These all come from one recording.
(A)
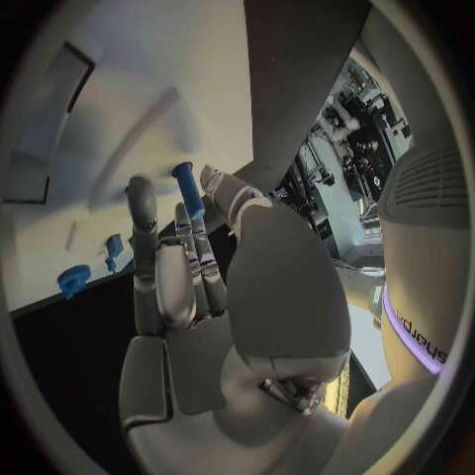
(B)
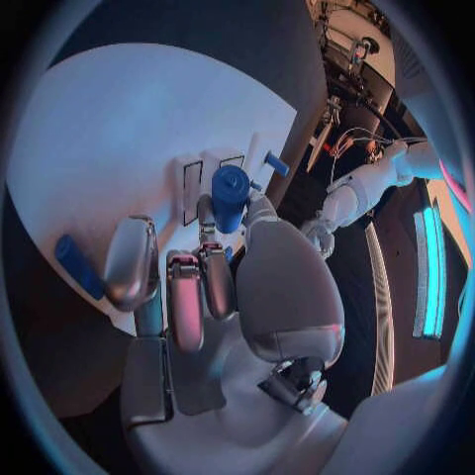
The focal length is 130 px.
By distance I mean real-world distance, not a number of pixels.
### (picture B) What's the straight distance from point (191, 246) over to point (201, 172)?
Roughly 10.4 cm

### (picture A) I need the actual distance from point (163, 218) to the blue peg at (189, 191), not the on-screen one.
Roughly 11.4 cm

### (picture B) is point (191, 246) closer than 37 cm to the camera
Yes

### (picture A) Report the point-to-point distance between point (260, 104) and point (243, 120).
Roughly 2.2 cm

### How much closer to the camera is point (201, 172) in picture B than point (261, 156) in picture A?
11.4 cm

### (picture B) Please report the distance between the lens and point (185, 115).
Roughly 7.9 cm

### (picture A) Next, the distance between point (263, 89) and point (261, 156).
Roughly 13.5 cm

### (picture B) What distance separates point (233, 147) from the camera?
Roughly 14.2 cm

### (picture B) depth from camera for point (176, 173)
Roughly 10.1 cm

